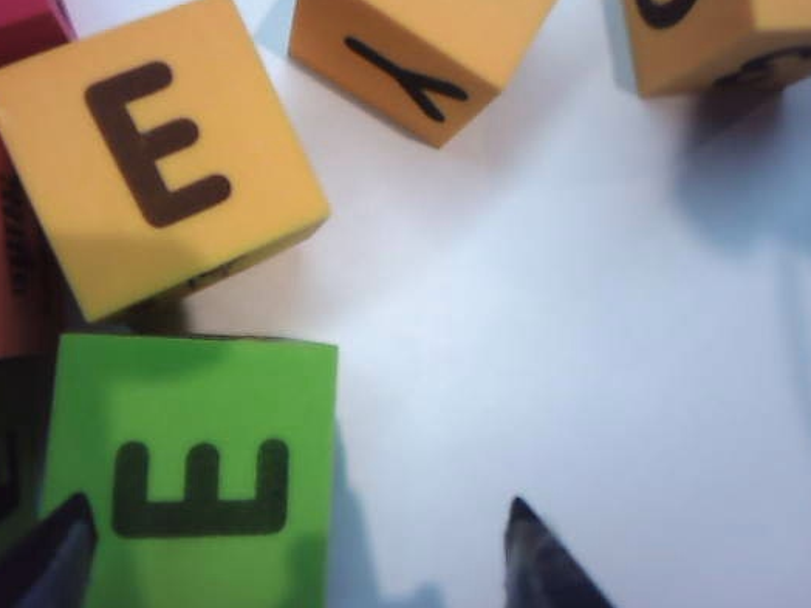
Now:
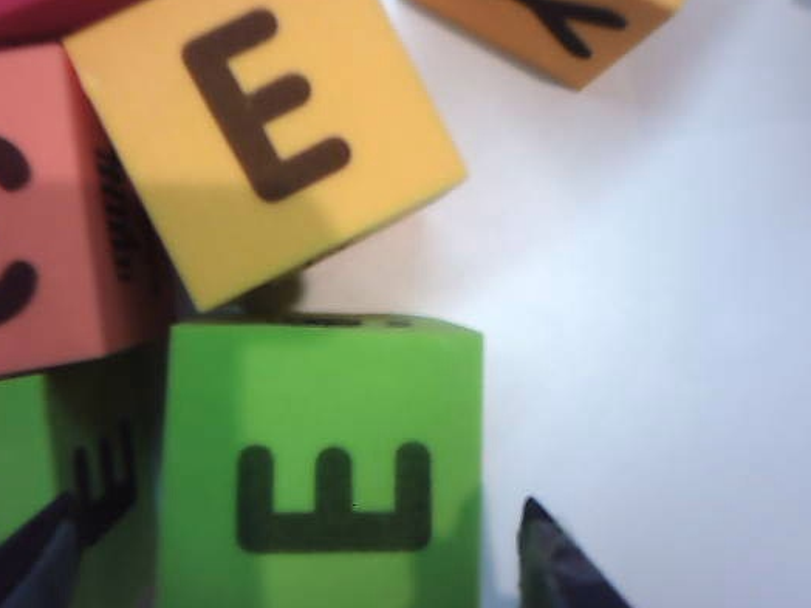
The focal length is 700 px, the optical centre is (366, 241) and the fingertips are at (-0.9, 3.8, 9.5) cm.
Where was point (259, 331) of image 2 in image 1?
[140, 342]
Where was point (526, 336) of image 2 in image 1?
[386, 355]
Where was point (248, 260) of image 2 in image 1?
[135, 277]
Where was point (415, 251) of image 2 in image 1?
[293, 282]
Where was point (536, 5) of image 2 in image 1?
[398, 75]
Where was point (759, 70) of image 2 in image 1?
[587, 141]
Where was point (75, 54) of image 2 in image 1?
out of view
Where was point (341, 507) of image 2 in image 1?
[208, 495]
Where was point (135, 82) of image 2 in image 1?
[41, 118]
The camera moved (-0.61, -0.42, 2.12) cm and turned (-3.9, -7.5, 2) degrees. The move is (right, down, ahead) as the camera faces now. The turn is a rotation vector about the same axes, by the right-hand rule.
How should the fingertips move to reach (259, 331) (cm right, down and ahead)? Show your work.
Same point in image 1: (140, 342)
Lens distortion: small
With the camera's turn undone = (140, 342) rotated by (3.9, 7.5, -2) degrees = (242, 297)
Parallax in y = 297 - 331 = -34 px
Pixels from centre = 297 - 241 = 56 px
Depth = (focal length * move down - pixels from centre * move ahead) / parallax = (700 * (-0.42) - 56 * 2.12) / (-34) = (-294 - 118.72) / (-34) = -412.72 / (-34) = 12.1 cm
Right of the camera = (x - centre x) * depth / focal length = (259 - 366) * 12.1 / 700 = -1.8 cm
Down from the camera = (y - centre y) * depth / focal length = (331 - 241) * 12.1 / 700 = 1.6 cm
From the fingertips = (right, down, depth) - fingertips = (-1.8, 1.6, 12.1) - (-0.9, 3.8, 9.5) = (-0.9, -2.2, 2.6) cm
If I closed now, would that point be between the fingertips? no
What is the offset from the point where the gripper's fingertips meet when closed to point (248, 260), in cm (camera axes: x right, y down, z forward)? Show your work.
Same point in image 1: (135, 277)
Lens distortion: small
With the camera's turn undone = (135, 277) rotated by (3.9, 7.5, -2) degrees = (234, 235)
Parallax in y = 235 - 260 = -25 px
Pixels from centre = 235 - 241 = -6 px
Depth = (focal length * move down - pixels from centre * move ahead) / parallax = (700 * (-0.42) - (-6) * 2.12) / (-25) = (-294 - (-12.72)) / (-25) = -281.28 / (-25) = 11.3 cm
Right of the camera = (x - centre x) * depth / focal length = (248 - 366) * 11.3 / 700 = -1.9 cm
Down from the camera = (y - centre y) * depth / focal length = (260 - 241) * 11.3 / 700 = 0.3 cm
From the fingertips = (right, down, depth) - fingertips = (-1.9, 0.3, 11.3) - (-0.9, 3.8, 9.5) = (-1.0, -3.5, 1.8) cm
If I closed now, would that point be between the fingertips? no
